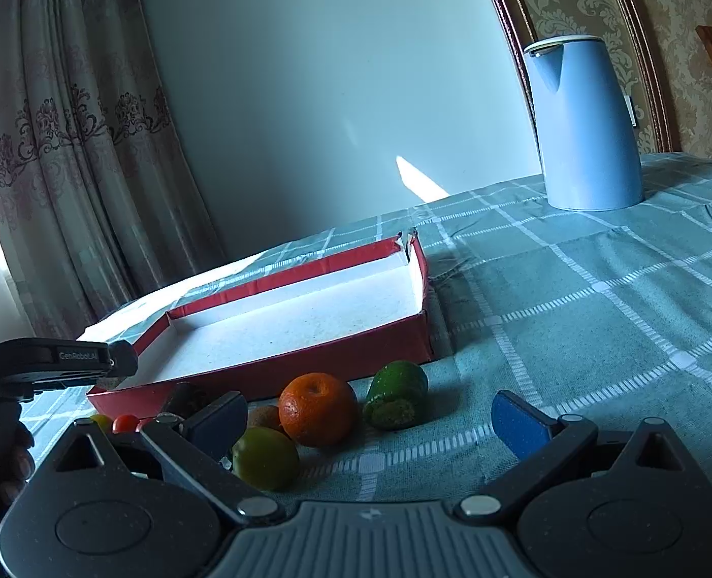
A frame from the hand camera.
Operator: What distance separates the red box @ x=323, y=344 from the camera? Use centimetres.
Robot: approximately 23.2 cm
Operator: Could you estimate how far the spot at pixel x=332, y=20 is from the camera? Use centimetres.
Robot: approximately 97.3 cm
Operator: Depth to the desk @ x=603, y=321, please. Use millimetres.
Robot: approximately 206 mm
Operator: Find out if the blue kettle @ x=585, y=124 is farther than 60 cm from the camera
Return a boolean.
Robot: false
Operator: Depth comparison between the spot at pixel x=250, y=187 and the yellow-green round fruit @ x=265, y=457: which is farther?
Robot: the spot at pixel x=250, y=187
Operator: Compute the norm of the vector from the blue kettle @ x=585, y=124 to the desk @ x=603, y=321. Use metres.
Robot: approximately 0.294 m
